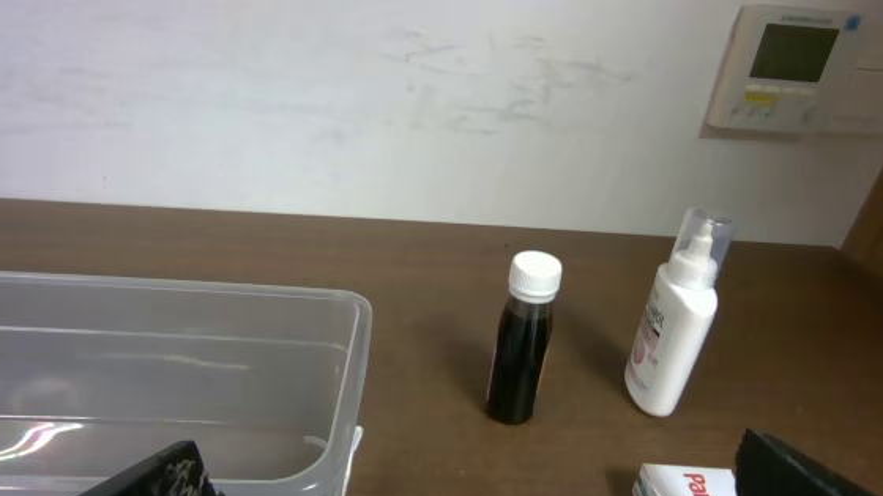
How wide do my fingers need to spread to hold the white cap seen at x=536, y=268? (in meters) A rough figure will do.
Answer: 0.03
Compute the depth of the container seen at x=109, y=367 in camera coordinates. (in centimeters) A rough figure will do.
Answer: 29
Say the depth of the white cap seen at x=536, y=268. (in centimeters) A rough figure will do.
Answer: 30
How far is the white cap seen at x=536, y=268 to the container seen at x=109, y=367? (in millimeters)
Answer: 254
